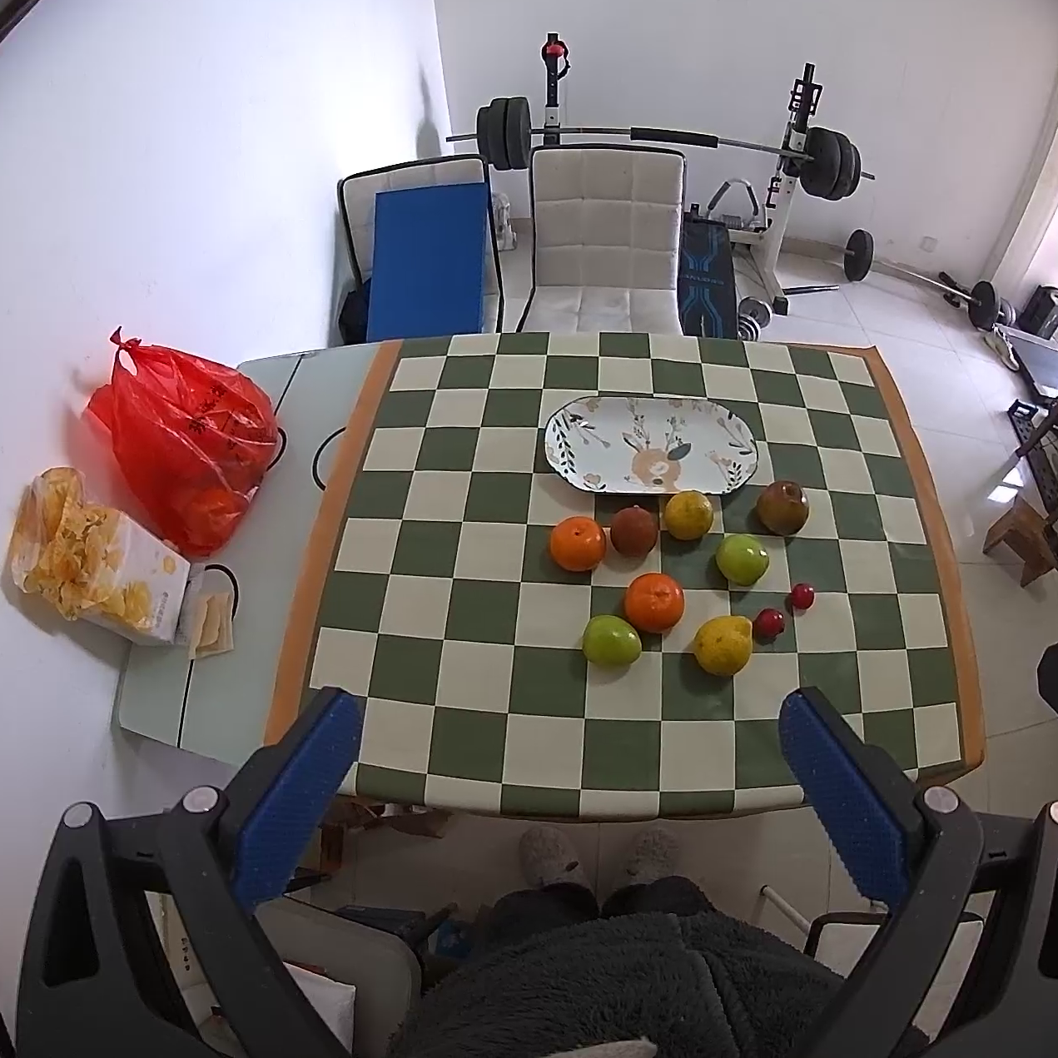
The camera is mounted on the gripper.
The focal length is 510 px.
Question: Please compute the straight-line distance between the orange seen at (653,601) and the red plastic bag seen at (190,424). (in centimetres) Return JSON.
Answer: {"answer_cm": 60.2}

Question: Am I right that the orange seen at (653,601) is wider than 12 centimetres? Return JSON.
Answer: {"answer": false}

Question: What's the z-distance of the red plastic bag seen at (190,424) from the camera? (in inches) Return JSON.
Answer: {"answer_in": 19.9}

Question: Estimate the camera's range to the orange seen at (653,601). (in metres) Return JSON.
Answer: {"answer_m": 0.510}

